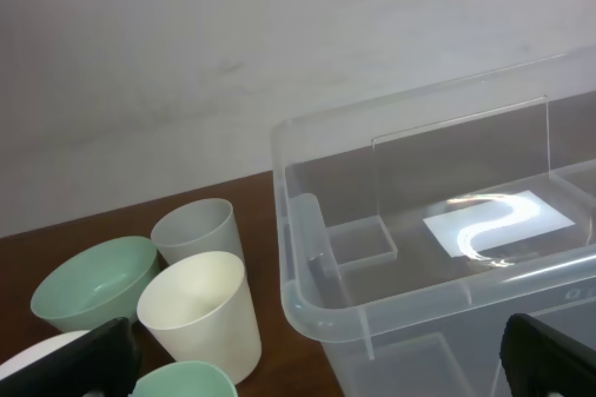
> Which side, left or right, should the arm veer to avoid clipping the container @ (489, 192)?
Left
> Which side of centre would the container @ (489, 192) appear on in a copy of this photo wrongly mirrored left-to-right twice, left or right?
Right
